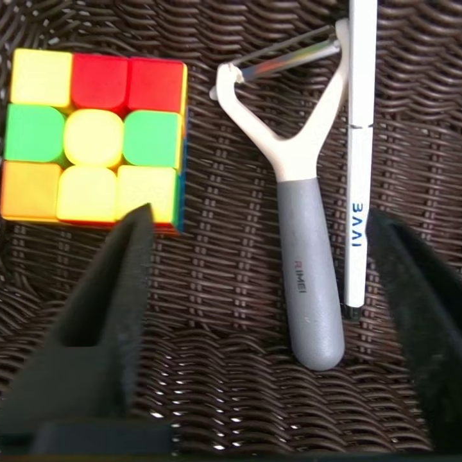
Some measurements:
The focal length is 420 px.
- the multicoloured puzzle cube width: 2.3 inches
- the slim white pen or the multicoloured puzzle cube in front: The multicoloured puzzle cube
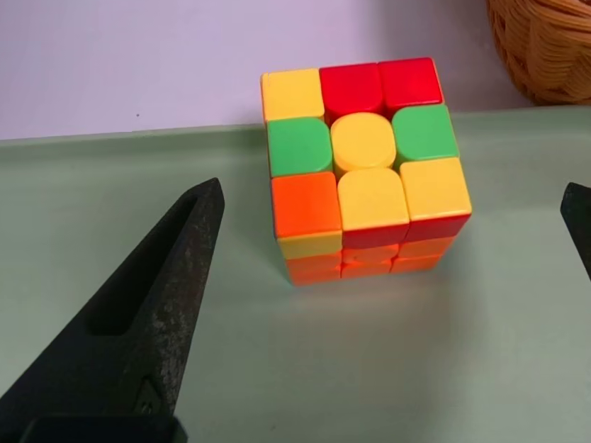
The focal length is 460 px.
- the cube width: 0.7 inches
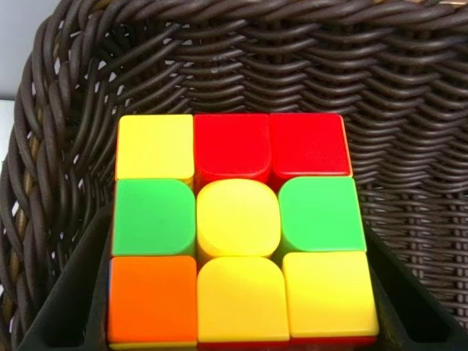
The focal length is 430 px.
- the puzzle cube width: 0.8 inches
